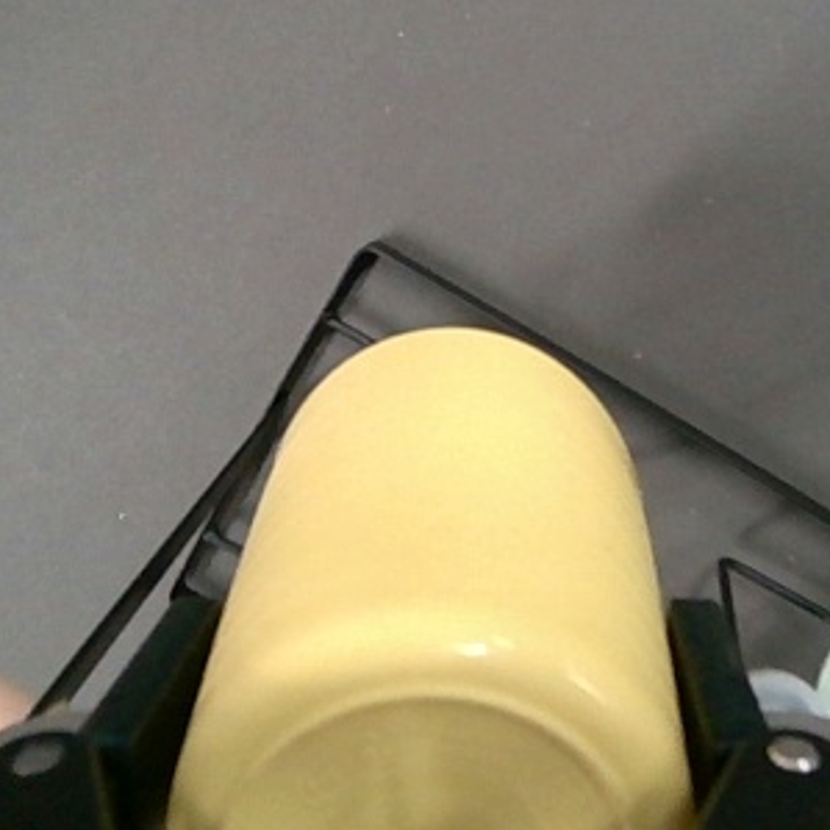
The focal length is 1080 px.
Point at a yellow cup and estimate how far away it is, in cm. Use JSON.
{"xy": [434, 750], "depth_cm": 10.6}
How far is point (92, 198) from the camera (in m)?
0.32
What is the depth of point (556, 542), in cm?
12.4
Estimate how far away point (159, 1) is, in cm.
31.3
